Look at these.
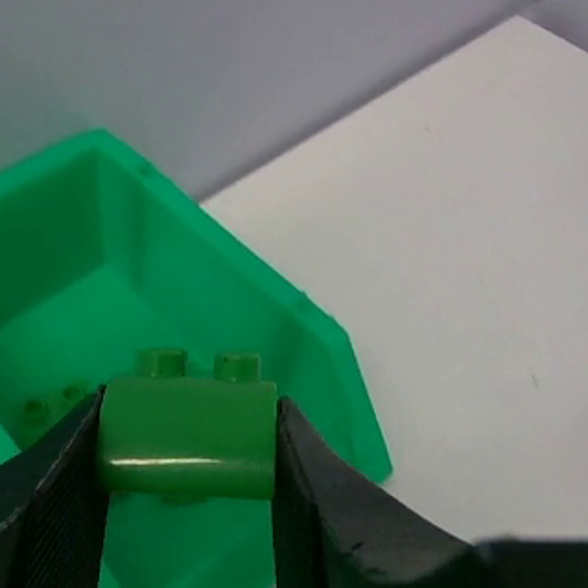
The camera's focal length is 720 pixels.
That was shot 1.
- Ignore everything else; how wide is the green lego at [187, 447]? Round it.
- about 3 centimeters
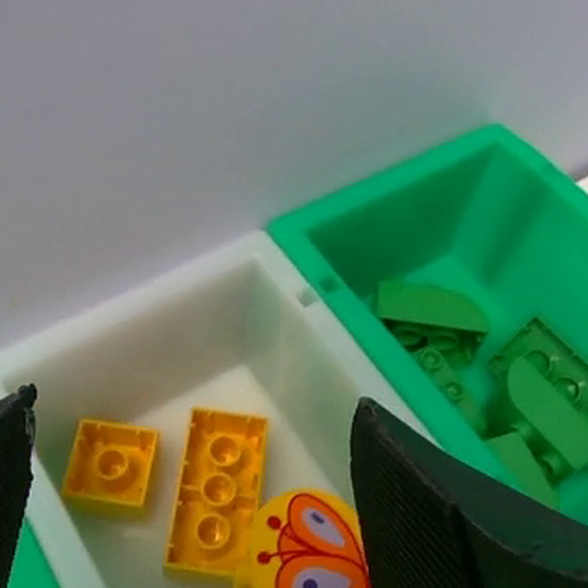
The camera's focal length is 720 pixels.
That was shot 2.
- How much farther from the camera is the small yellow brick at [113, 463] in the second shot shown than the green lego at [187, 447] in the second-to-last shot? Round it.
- 16 centimeters
